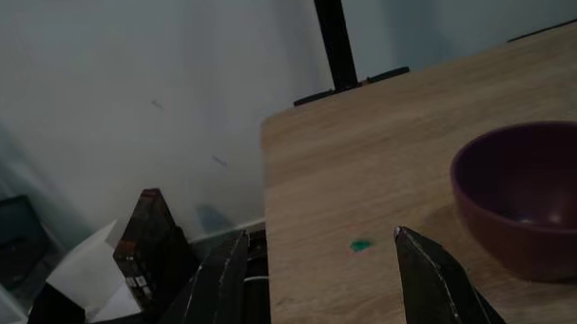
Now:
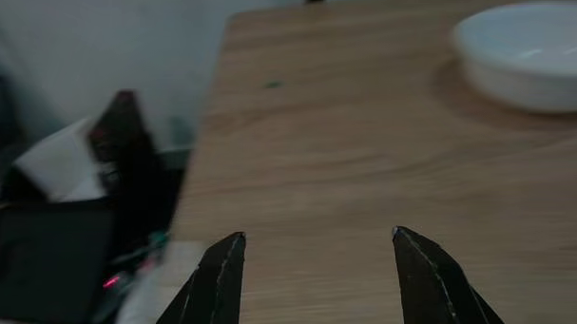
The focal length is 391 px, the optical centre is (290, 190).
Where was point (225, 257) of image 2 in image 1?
on the gripper
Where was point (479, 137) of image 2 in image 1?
out of view
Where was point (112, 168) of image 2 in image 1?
[144, 281]
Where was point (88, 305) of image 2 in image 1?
out of view
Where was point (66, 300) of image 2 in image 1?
out of view
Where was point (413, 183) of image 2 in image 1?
out of view
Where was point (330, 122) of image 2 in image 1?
hidden
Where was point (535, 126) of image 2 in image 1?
out of view
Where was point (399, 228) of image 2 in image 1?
on the gripper
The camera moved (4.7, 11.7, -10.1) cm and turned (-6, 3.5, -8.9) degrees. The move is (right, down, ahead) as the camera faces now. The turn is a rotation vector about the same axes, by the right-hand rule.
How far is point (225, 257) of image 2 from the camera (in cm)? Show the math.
In image 1: it moves with the camera, so can't triangulate
Depth ≈ 9.1 cm
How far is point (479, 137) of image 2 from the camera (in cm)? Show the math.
In image 1: out of view, so can't triangulate
Depth ≈ 29.2 cm
